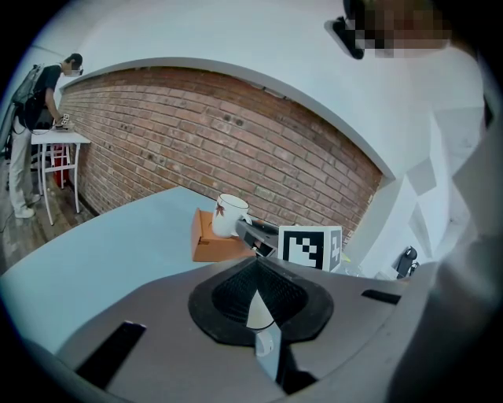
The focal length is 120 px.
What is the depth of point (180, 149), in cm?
56.8
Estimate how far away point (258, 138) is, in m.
0.562
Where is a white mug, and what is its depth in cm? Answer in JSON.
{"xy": [231, 208], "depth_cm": 24.1}
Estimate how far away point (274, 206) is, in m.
0.655
